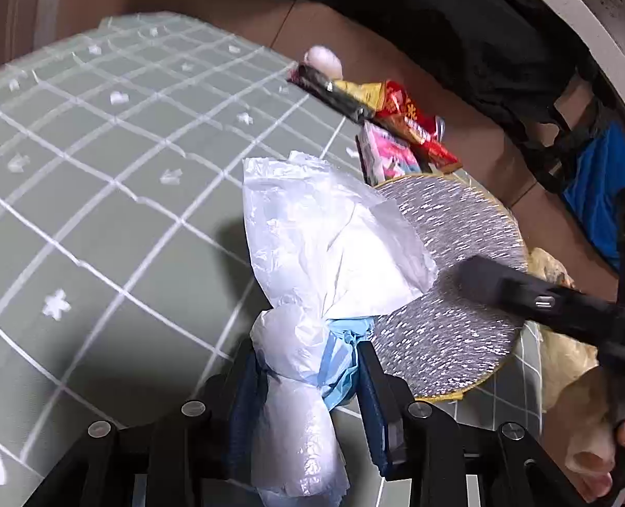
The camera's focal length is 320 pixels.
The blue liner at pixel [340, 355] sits 111 millimeters from the camera.
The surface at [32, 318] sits 92 millimeters from the camera.
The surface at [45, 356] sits 88 millimeters from the camera.
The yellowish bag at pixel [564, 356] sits 301 millimeters from the camera.
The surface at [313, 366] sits 105 millimeters from the camera.
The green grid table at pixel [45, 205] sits 121 millimeters from the camera.
